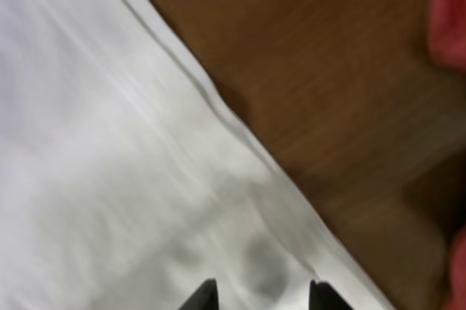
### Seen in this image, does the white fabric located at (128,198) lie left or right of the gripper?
left

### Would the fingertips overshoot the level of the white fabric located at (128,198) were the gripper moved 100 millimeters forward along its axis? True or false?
True

